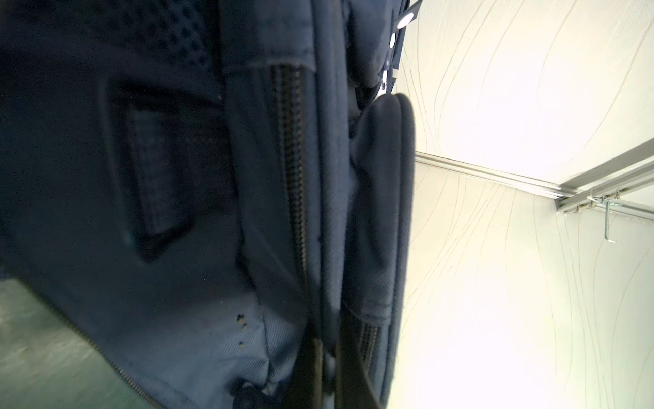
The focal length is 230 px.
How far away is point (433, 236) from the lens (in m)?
0.776

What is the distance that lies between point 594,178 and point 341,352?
0.924m

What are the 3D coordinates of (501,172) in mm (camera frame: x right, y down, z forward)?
(589, -84, 764)

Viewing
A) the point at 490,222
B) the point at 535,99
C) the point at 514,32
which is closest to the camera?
the point at 514,32

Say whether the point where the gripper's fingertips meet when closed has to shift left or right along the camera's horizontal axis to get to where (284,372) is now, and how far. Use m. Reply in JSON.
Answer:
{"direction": "left", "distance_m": 0.025}

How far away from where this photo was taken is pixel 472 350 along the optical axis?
2.135 ft

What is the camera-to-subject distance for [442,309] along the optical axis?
0.700 metres

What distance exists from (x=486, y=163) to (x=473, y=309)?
0.435 m

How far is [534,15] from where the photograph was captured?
40.3 cm

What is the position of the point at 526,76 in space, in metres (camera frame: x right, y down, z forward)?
(0.432, -0.248, 0.489)

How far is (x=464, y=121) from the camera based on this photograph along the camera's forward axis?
0.648 metres

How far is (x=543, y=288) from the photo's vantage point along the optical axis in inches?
25.60

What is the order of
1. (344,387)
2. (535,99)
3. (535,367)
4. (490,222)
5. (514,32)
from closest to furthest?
(344,387) → (514,32) → (535,99) → (535,367) → (490,222)

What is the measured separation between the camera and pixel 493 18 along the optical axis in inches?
16.78

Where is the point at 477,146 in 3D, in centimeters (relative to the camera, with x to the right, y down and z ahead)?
(47.2, -15.5, 70.8)

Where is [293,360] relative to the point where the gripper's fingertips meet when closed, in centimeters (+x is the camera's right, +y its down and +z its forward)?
(-1.8, 3.5, 3.5)

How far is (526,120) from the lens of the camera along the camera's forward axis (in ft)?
1.872

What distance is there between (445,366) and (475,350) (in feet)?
0.304

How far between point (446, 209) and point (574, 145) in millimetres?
342

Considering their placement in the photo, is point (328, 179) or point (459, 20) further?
point (459, 20)

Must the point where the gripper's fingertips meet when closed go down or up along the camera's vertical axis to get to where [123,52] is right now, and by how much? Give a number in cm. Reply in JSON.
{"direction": "up", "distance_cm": 8.3}

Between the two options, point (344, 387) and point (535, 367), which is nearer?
point (344, 387)

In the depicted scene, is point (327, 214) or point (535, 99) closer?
point (327, 214)

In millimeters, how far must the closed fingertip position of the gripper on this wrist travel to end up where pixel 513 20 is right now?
594

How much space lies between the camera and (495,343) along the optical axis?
640mm

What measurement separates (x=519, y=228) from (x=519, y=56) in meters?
0.488

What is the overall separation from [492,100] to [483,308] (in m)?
0.544
